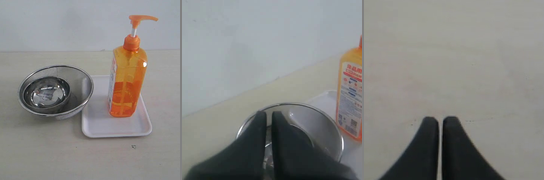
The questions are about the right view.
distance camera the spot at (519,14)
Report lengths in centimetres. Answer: 58.9
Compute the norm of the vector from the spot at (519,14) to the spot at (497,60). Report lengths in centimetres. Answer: 17.9
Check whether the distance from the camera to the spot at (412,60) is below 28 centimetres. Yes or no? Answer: no
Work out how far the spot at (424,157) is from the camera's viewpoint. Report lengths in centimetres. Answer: 8.6
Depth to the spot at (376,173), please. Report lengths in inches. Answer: 11.6
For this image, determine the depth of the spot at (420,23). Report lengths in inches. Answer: 20.5
